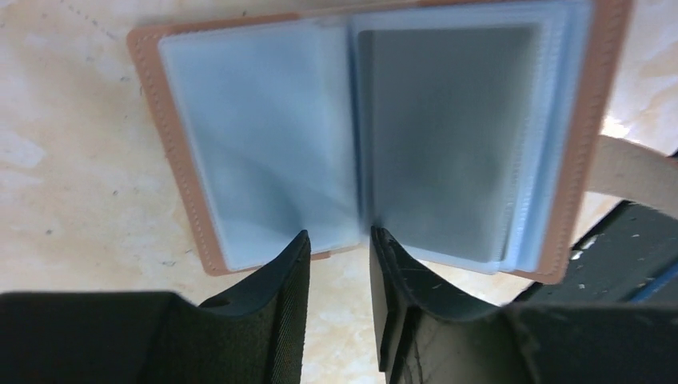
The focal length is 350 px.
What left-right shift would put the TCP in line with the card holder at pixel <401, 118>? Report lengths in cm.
2.0 right

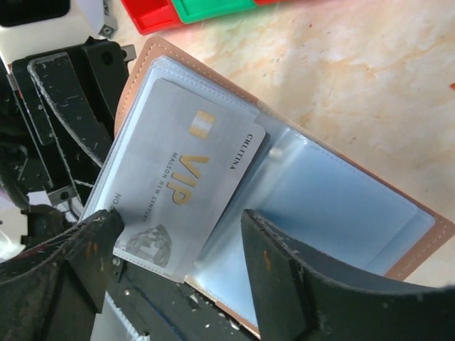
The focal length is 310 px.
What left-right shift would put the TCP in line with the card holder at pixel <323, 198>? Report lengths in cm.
6.2 right

